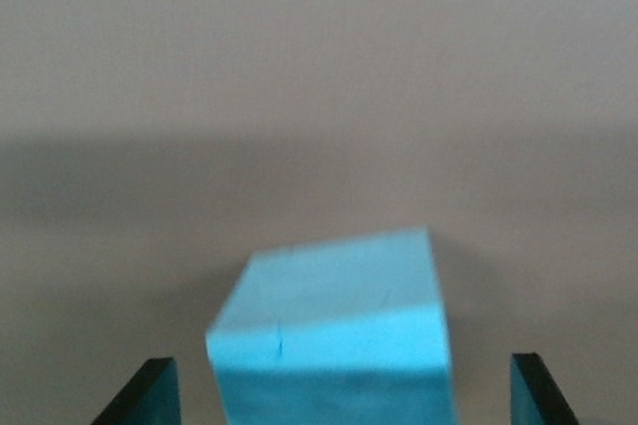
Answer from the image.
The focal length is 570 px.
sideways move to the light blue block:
0.3 cm to the left.
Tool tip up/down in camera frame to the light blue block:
Up.
